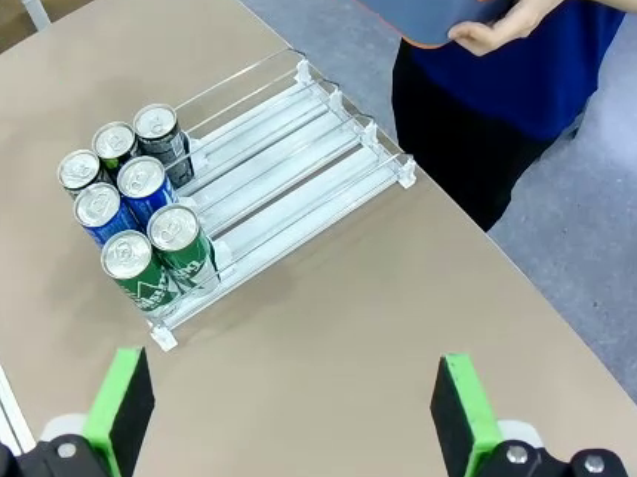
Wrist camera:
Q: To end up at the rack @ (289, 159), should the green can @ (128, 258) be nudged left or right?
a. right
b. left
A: a. right
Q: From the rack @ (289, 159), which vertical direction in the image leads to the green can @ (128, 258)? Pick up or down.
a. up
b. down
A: b. down
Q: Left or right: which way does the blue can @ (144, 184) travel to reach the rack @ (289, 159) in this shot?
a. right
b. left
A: a. right
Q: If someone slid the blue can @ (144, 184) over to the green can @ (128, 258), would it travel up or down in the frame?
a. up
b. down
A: b. down
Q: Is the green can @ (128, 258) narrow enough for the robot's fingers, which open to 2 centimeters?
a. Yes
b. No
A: b. No
